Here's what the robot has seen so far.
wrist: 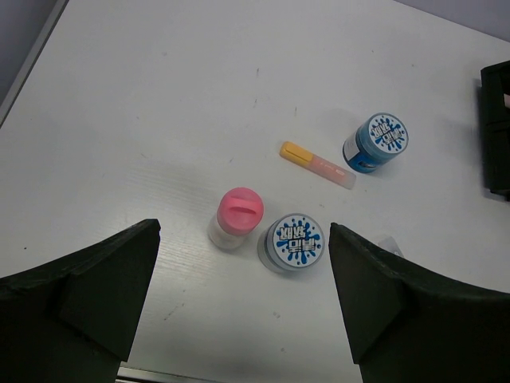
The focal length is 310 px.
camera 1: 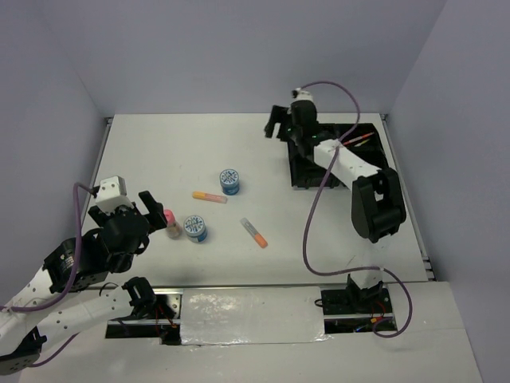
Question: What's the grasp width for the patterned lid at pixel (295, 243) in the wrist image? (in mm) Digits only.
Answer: 65

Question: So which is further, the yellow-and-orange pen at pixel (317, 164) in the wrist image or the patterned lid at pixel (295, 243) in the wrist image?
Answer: yellow-and-orange pen

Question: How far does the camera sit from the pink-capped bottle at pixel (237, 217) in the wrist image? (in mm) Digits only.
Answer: 285

